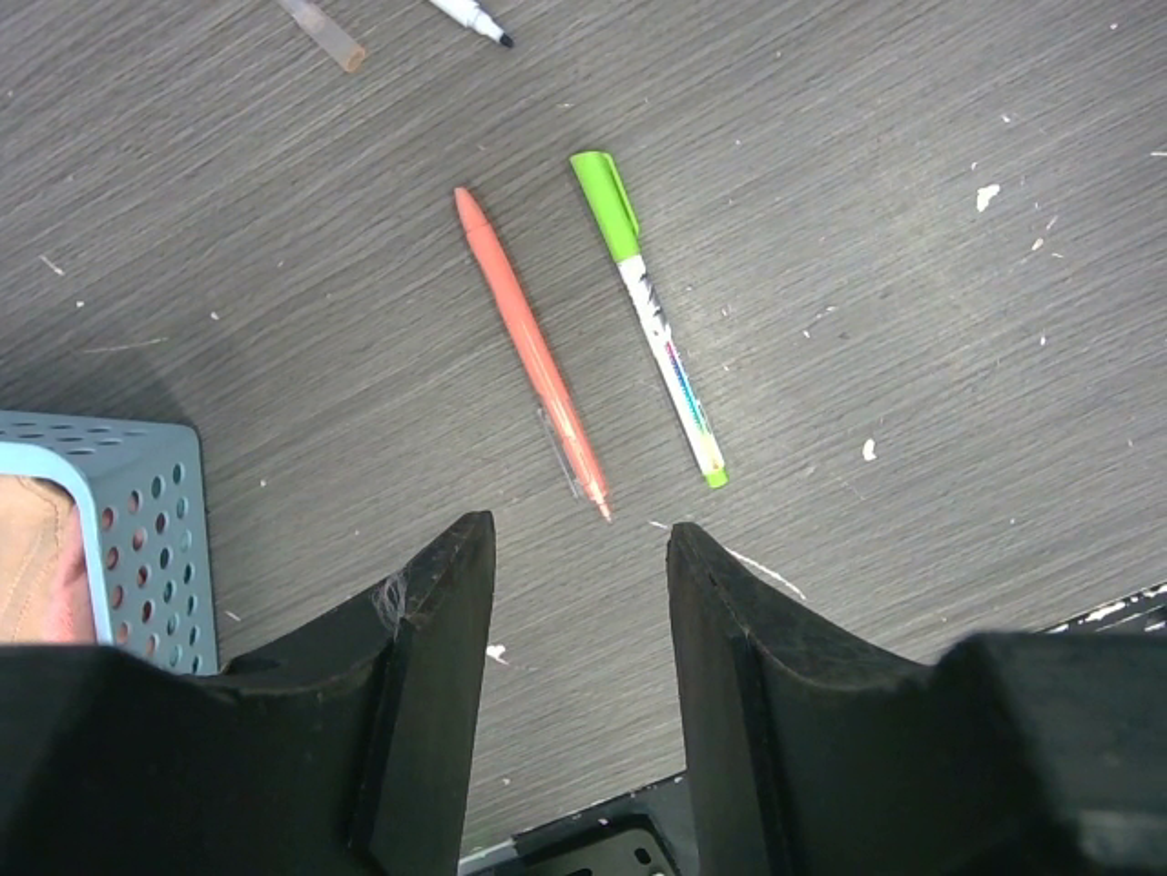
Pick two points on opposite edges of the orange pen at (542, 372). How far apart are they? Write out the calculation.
True span ≈ 14.4 cm
Edges: (460, 189), (609, 520)
Span in pixels = sqrt((609 - 460)^2 + (520 - 189)^2) = 363 px
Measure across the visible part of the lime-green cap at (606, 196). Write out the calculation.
True span ≈ 4.1 cm
Edges: (587, 151), (632, 255)
Span in pixels = sqrt((632 - 587)^2 + (255 - 151)^2) = 113 px
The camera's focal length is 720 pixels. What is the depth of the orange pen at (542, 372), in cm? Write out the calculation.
Depth = focal length * true span / span in pixels = 720 * 14.4 / 363 = 28.6 cm
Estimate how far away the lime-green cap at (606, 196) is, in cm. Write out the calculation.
Depth = focal length * true span / span in pixels = 720 * 4.1 / 113 = 26.1 cm
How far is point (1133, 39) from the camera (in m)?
0.253
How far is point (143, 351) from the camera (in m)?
0.294
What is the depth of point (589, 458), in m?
0.296
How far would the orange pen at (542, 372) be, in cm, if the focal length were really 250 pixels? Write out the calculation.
Depth = focal length * true span / span in pixels = 250 * 14.4 / 363 = 9.9 cm
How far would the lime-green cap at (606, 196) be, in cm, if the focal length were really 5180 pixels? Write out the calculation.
Depth = focal length * true span / span in pixels = 5180 * 4.1 / 113 = 187.9 cm
